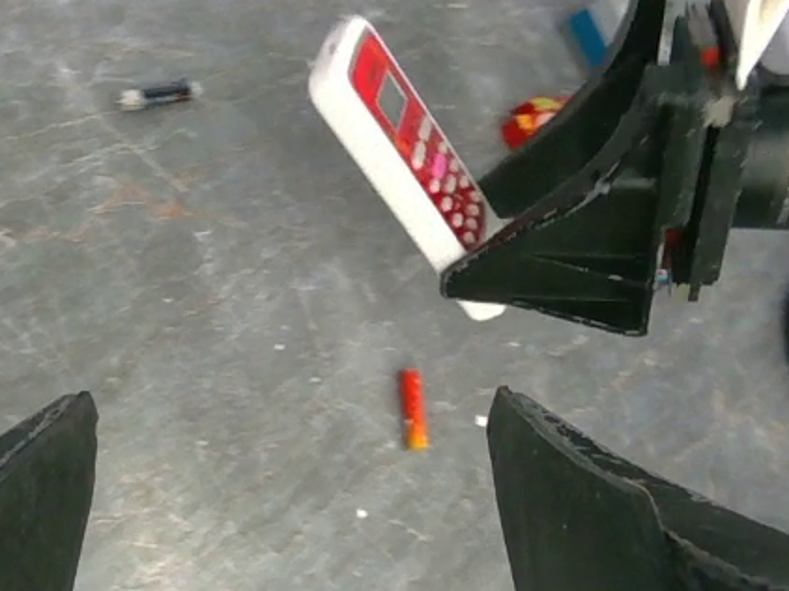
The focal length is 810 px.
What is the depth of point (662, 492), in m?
0.098
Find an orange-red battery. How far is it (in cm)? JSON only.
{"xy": [416, 425], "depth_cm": 44.0}
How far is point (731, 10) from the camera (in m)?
0.256
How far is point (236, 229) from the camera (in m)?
0.416
